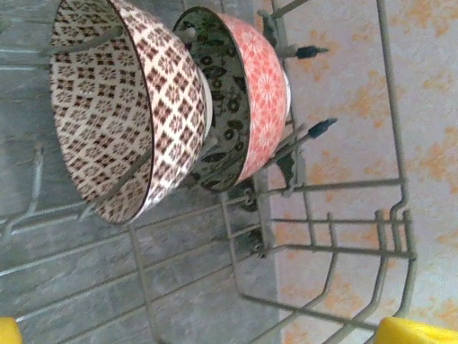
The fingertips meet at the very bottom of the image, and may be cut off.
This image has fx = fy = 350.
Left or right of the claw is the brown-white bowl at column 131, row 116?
left
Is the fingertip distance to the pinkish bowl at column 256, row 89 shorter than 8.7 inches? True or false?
true
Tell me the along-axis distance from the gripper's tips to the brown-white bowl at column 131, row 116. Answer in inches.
6.6
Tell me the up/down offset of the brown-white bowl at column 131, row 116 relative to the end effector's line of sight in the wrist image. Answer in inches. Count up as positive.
+0.9
